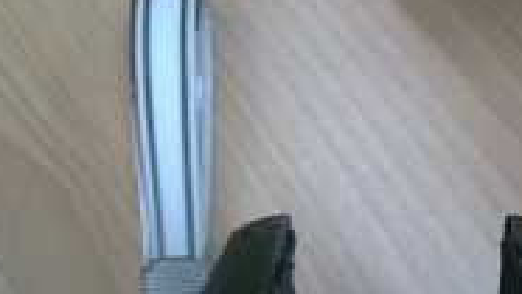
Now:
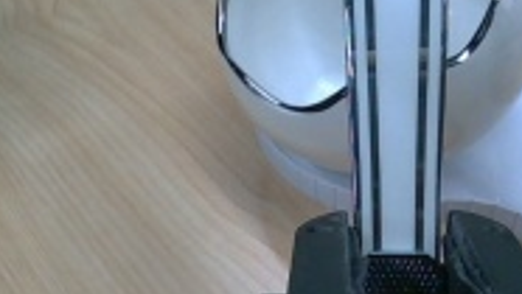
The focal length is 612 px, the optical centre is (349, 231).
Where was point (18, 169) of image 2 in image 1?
out of view
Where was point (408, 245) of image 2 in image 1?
moved
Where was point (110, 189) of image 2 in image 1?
out of view
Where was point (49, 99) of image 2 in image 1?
out of view
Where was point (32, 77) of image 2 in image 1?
out of view
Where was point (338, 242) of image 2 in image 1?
on the gripper
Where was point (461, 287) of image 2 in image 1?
on the gripper
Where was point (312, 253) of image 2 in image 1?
on the gripper
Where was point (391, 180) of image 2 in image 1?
moved
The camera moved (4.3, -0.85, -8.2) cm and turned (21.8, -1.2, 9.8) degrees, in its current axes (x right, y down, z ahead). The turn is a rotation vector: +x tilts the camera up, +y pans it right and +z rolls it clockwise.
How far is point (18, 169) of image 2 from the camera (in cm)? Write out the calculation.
In image 1: out of view, so can't triangulate
Depth by eye ~ 30.5 cm
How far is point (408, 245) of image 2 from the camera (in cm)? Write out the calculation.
In image 1: it moved, so can't triangulate
Depth by eye ~ 9.5 cm
